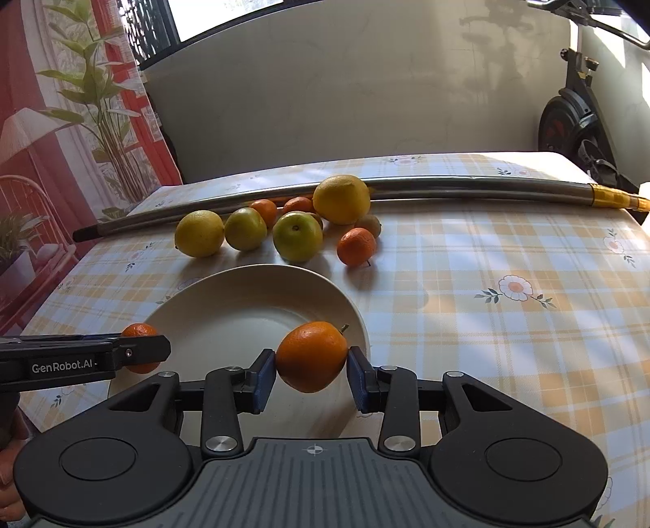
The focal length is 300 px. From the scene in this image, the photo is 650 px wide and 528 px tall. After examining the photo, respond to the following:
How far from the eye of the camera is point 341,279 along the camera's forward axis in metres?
0.298

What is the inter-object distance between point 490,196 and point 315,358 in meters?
0.350

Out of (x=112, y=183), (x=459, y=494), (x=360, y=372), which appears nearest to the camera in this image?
(x=459, y=494)

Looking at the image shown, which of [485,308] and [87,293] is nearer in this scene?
[485,308]

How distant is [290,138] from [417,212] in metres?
1.505

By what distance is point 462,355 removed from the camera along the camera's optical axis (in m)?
0.202

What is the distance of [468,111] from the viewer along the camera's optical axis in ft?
4.184

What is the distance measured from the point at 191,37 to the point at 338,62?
0.986 m

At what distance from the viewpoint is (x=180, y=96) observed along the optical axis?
1.529m

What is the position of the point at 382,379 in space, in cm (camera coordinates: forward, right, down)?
(9.6, 2.4, 3.2)

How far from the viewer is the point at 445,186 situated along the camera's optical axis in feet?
1.161

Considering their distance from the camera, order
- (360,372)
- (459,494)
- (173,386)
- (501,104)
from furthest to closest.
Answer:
(501,104) → (360,372) → (173,386) → (459,494)

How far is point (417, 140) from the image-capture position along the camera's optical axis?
1.476 metres

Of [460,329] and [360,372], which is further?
[460,329]

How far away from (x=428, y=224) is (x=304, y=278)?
17.1 centimetres

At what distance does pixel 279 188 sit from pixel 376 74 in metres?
1.332

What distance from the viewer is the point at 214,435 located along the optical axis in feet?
0.200

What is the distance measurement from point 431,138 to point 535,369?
1.619 m

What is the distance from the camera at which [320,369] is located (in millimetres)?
124

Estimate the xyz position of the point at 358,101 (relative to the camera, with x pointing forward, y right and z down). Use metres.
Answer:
(1.407, 0.256, -0.981)

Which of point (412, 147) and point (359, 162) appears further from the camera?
point (412, 147)

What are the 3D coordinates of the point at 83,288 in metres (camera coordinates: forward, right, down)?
(0.423, -0.399, 0.008)

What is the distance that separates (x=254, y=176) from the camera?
0.598 meters
